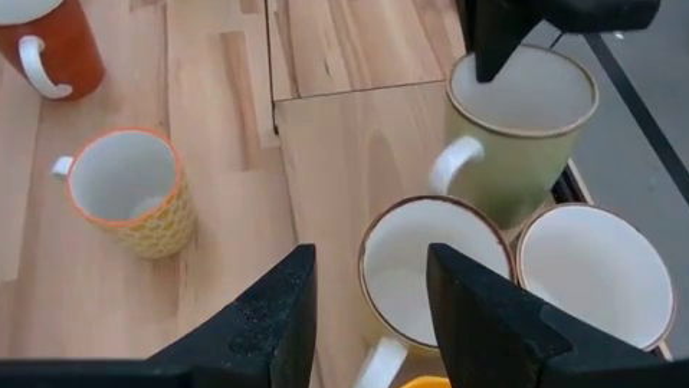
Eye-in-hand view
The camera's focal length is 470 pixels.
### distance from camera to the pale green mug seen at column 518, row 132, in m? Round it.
Maybe 0.29 m.

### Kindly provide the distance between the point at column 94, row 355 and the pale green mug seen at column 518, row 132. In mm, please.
It comes to 376 mm.

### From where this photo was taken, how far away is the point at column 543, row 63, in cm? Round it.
Maybe 33 cm.

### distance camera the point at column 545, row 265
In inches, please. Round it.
11 in or so.

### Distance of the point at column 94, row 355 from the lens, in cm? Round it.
It's 39 cm away.

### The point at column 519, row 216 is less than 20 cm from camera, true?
No.

